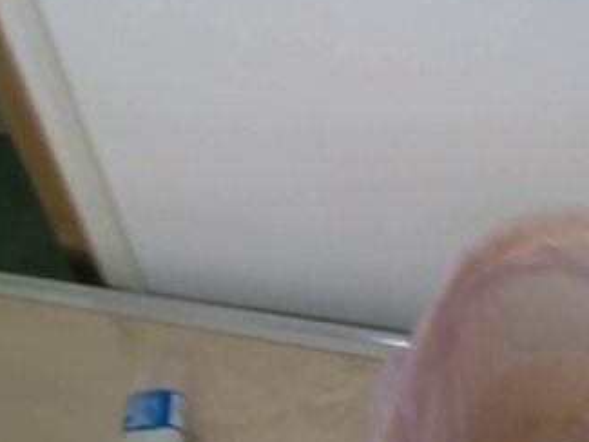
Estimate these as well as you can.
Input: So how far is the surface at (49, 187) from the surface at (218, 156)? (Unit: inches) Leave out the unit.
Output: 10.6
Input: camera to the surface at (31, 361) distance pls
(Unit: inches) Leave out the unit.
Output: 31.9
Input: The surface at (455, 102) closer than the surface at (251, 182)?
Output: Yep
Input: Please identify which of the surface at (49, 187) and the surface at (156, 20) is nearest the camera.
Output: surface at (156, 20)
